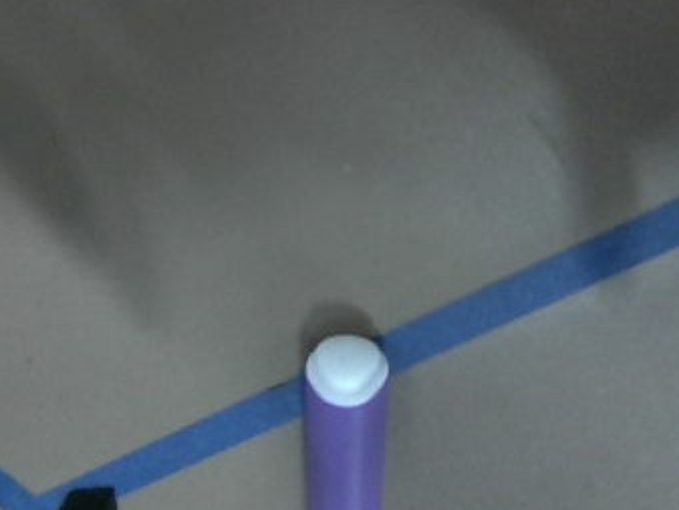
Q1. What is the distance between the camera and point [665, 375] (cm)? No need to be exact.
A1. About 18 cm from the camera.

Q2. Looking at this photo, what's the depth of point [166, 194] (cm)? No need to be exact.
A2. Its depth is about 16 cm.

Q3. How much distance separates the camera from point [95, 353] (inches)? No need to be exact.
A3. That's 7 in.

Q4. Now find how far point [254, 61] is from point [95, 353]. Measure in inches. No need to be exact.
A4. Straight line: 3 in.

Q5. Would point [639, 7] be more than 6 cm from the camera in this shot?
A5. Yes

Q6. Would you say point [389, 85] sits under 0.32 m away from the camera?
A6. Yes

